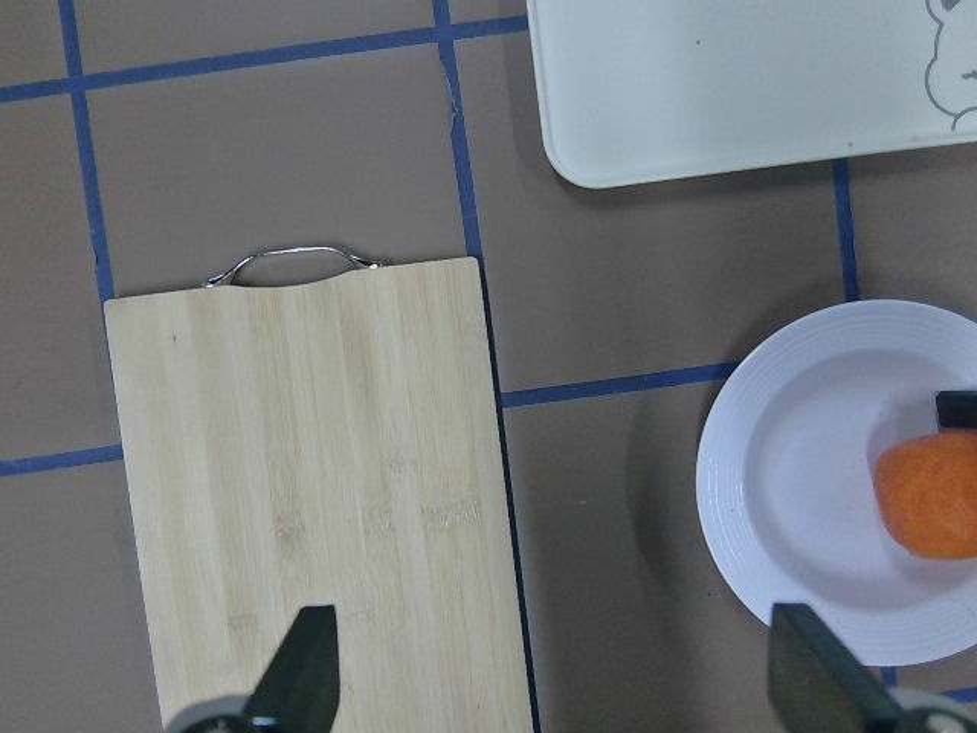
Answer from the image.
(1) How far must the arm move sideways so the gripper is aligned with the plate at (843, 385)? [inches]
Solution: Right: 8.2 in.
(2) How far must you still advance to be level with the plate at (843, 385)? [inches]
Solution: ~11.2 in.
